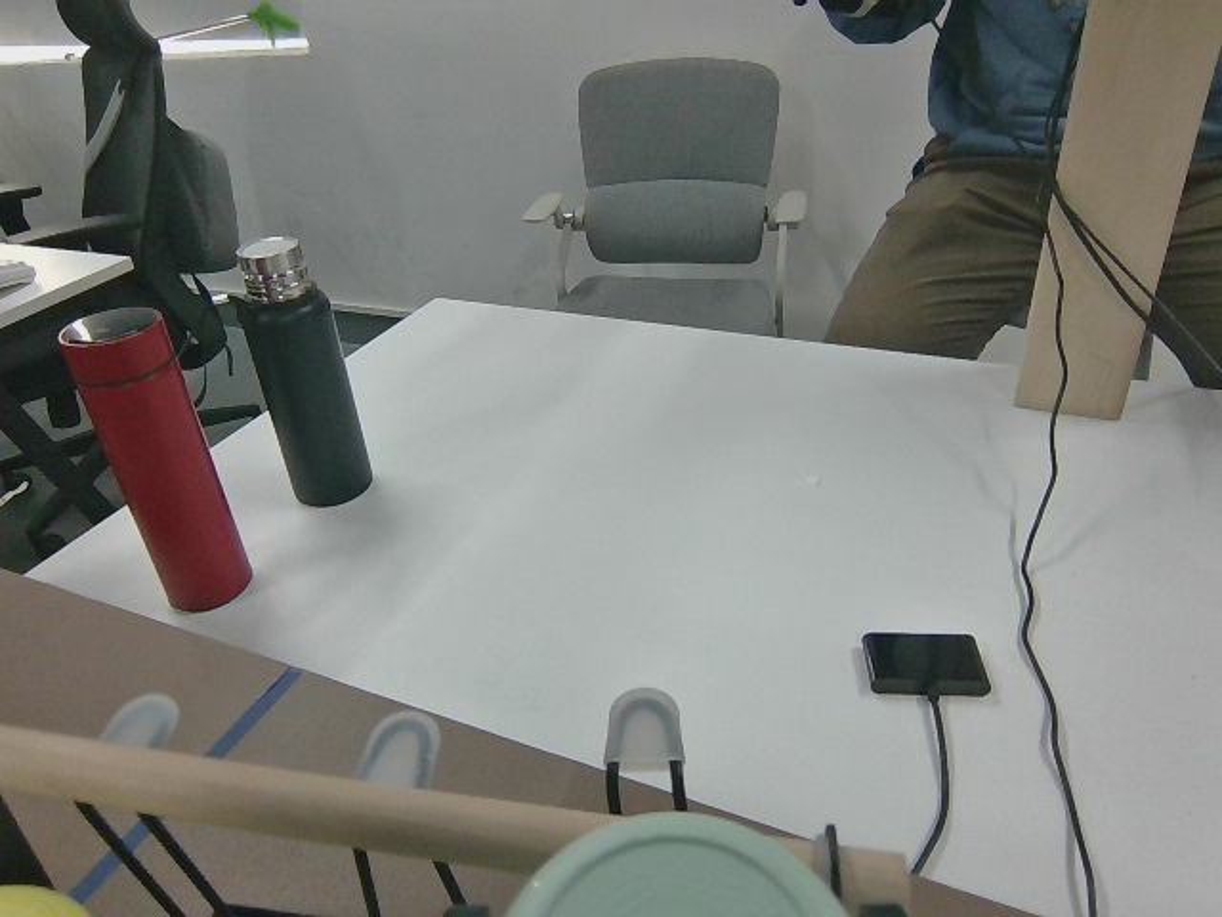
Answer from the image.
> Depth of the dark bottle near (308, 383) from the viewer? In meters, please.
about 0.733m
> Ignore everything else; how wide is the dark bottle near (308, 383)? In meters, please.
about 0.067m
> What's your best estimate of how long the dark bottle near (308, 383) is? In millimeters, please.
about 235mm
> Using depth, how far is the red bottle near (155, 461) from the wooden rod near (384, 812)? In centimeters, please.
about 49.3cm
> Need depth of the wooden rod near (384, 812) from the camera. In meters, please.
about 0.204m
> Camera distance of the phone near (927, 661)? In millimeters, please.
about 578mm
